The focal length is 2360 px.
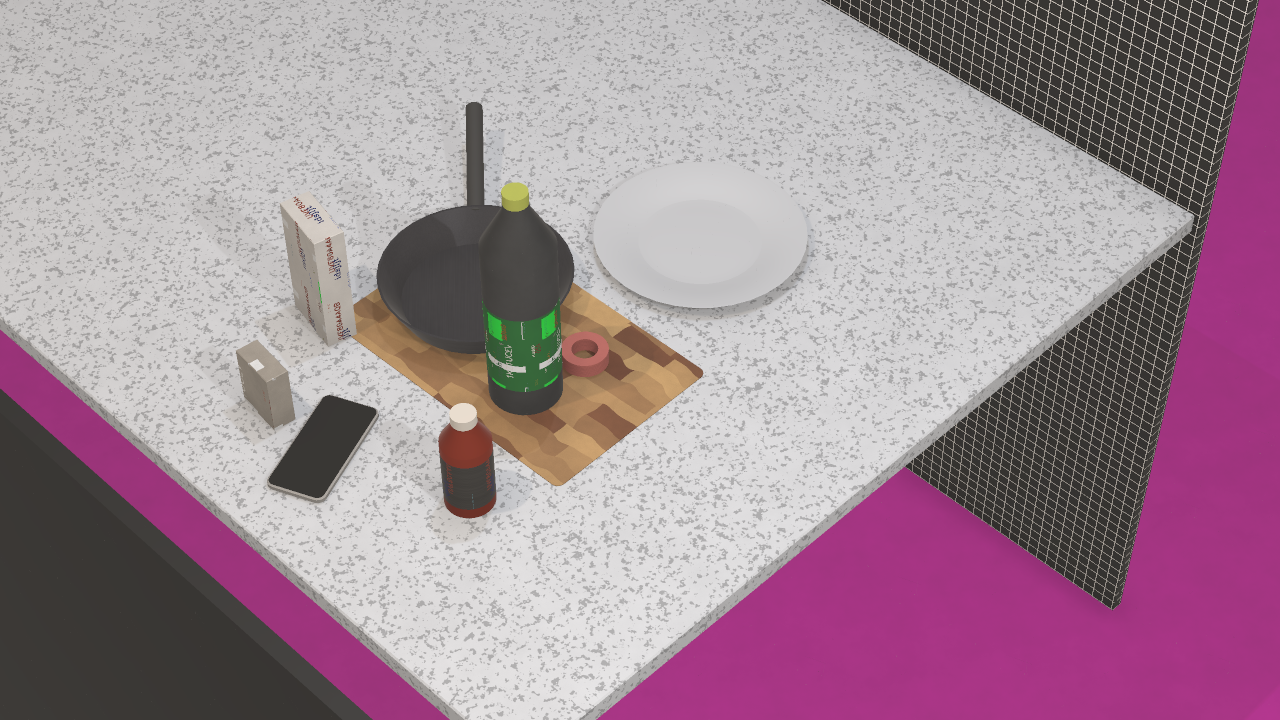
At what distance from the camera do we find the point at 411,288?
2.898 metres

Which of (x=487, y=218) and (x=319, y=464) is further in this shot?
(x=487, y=218)

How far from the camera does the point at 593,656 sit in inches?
98.98

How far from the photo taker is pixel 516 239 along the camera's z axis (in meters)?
2.577

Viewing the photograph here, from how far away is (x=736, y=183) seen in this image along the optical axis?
9.902 feet

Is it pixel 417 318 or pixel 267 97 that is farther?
pixel 267 97

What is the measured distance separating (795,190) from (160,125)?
84.5cm

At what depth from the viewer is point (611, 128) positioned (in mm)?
3114

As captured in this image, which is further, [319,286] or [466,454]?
[319,286]

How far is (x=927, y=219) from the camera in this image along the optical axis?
9.806 ft

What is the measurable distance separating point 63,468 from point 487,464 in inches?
18.14

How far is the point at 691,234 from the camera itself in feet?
9.728

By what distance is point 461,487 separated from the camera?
2611 millimetres

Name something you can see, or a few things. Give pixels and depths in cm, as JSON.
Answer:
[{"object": "phone", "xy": [323, 449], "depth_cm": 271.0}]

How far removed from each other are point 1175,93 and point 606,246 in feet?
2.382

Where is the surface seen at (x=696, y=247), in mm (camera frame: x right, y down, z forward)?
(71, -141, 2949)

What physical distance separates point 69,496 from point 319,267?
1.448 feet

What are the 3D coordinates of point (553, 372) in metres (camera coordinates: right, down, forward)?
(-0.100, 0.014, 2.728)
